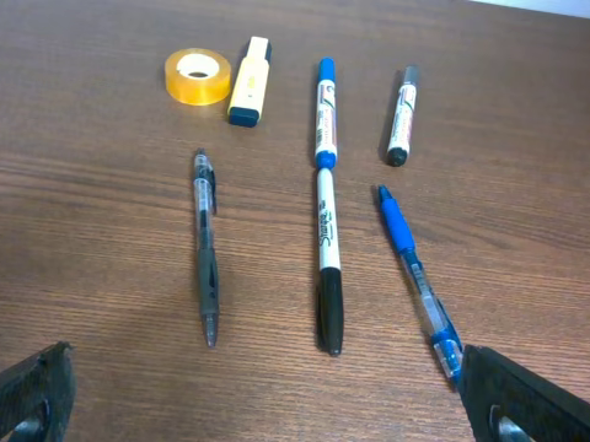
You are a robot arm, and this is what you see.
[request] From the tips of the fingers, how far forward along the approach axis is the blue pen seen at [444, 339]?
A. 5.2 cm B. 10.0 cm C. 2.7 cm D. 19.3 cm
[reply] B. 10.0 cm
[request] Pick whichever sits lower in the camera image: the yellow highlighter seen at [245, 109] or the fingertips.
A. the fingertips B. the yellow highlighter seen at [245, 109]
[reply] A. the fingertips
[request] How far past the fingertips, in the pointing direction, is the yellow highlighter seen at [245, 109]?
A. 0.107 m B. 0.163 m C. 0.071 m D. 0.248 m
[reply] D. 0.248 m
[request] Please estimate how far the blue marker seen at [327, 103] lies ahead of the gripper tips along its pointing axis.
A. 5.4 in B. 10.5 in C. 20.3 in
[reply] B. 10.5 in
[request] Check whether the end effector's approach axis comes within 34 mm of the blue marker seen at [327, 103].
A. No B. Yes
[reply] A. No
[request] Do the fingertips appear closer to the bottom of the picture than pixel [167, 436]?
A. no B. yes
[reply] A. no
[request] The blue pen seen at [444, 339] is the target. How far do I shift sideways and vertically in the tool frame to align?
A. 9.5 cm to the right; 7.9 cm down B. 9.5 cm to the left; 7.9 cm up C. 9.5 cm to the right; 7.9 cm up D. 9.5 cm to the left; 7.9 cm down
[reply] A. 9.5 cm to the right; 7.9 cm down
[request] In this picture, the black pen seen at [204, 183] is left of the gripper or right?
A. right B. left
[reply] B. left
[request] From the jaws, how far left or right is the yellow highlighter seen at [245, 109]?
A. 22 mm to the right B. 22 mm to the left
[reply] B. 22 mm to the left
